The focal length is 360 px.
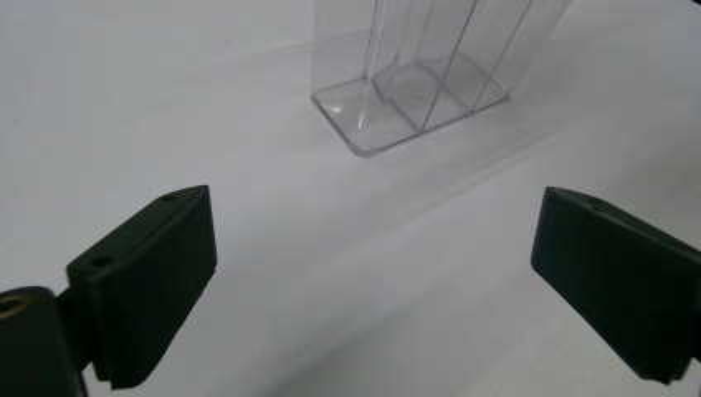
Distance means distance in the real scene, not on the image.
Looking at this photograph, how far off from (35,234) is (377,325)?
146 millimetres

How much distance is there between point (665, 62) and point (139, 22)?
1.371 ft

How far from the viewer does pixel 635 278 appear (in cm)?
7.0

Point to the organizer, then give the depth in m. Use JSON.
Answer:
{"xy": [414, 81], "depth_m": 0.164}

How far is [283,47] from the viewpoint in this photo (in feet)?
0.800

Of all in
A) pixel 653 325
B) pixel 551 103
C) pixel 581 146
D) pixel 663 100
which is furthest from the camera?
pixel 663 100

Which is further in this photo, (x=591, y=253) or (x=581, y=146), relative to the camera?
(x=581, y=146)

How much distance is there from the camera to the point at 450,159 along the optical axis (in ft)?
0.668

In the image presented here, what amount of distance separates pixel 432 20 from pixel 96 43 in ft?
0.685

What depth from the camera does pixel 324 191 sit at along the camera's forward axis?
0.588ft

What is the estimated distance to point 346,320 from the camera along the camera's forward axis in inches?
5.66

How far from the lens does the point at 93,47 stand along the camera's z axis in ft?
0.718

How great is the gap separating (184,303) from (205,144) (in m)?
0.121

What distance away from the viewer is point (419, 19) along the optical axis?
134 millimetres

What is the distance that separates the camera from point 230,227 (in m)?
0.161

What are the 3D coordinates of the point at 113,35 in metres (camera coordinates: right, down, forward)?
(-0.152, -0.105, 0.228)

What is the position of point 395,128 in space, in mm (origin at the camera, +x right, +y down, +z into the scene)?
(24, -37, 189)

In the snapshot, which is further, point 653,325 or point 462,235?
point 462,235
